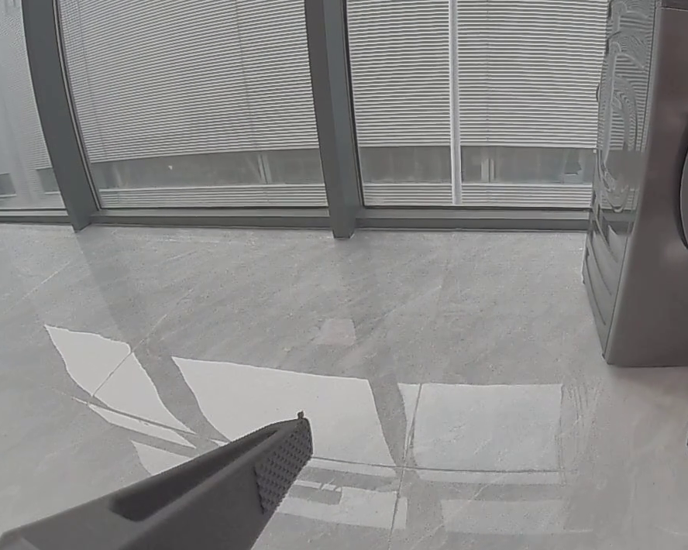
**what depth is the spot at pixel (642, 109) at
a. 8.6 inches
b. 18.3 inches**
b. 18.3 inches

**what depth is the spot at pixel (226, 144) at
a. 120.2 inches
b. 63.5 inches
c. 227.5 inches
d. 33.5 inches**
b. 63.5 inches

**what depth is the spot at pixel (374, 99) at
a. 5.0 inches
b. 10.9 inches
c. 52.2 inches
d. 23.8 inches**
c. 52.2 inches

**what depth is the spot at pixel (149, 56) at
a. 59.8 inches
b. 12.7 inches
c. 129.6 inches
d. 27.6 inches**
a. 59.8 inches

**what depth is the spot at pixel (448, 71) at
a. 46.5 inches
b. 132.1 inches
c. 78.4 inches**
a. 46.5 inches

